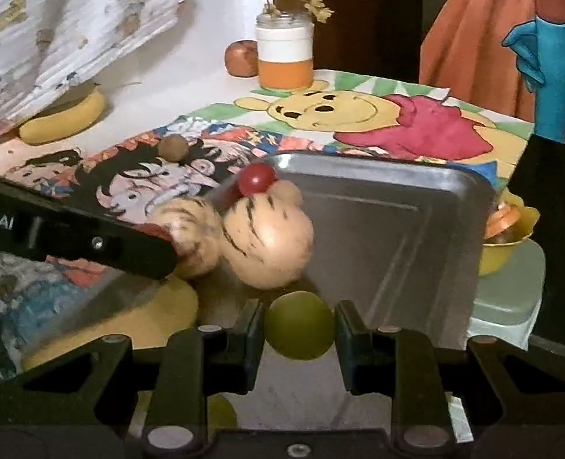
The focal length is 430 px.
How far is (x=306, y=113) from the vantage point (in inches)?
20.32

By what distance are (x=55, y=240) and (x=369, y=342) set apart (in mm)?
105

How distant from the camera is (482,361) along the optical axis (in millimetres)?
78

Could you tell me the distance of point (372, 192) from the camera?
0.336m

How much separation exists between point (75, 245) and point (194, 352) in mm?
79

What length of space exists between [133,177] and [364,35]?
567 mm

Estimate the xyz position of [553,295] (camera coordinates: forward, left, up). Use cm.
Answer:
(80.2, -57.9, -15.0)

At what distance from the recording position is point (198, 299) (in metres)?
0.249

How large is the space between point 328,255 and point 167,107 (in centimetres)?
38.3

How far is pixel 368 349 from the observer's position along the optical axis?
10.3 centimetres

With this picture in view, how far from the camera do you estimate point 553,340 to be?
0.849 metres

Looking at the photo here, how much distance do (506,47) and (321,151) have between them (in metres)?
0.506

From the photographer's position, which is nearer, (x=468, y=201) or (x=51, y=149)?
(x=468, y=201)

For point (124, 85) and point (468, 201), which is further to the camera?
point (124, 85)

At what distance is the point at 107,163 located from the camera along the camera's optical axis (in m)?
0.412

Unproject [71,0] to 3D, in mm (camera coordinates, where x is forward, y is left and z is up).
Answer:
(440, 264, 278)

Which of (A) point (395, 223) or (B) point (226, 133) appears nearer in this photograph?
(A) point (395, 223)

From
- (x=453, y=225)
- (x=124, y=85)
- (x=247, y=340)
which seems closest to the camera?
(x=247, y=340)

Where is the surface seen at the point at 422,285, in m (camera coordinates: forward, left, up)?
(0.240, -0.080, -0.032)

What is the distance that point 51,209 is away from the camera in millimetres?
131

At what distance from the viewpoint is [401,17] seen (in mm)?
738

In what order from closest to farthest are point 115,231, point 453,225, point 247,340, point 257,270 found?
point 247,340
point 115,231
point 257,270
point 453,225

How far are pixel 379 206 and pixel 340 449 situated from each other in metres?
0.275
